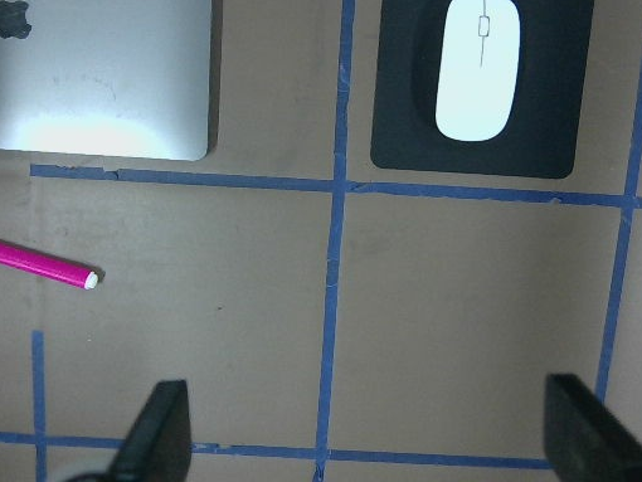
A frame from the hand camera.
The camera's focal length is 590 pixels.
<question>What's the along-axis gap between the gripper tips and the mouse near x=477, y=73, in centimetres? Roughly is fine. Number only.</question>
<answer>29</answer>
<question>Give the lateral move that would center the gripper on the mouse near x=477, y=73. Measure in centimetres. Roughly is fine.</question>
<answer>11 right</answer>
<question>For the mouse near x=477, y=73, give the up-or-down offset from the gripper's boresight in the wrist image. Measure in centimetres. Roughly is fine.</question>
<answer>11 up</answer>
